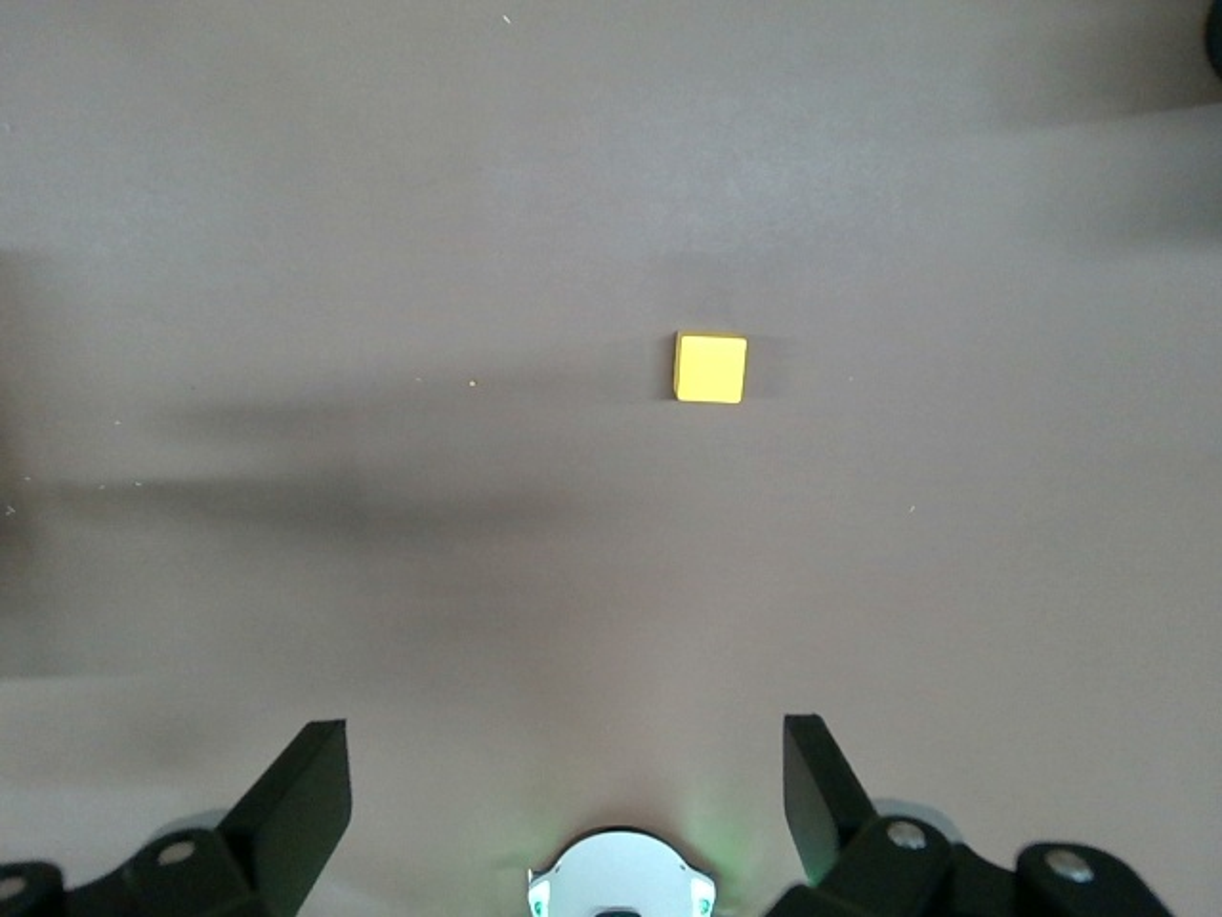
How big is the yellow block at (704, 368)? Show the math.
Real size: about 5.5 cm
Edges: (672, 366), (745, 371)
Apparent size = sqrt((745 - 672)^2 + (371 - 366)^2) = 73 px
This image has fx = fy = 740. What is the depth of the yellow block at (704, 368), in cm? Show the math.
Depth = focal length * real size / apparent size = 740 * 5.5 / 73 = 55.8 cm
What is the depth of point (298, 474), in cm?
64.2
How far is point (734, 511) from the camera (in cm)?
64.3
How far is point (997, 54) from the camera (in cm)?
54.4
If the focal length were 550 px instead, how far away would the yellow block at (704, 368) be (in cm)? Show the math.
Depth = focal length * real size / apparent size = 550 * 5.5 / 73 = 41.4 cm
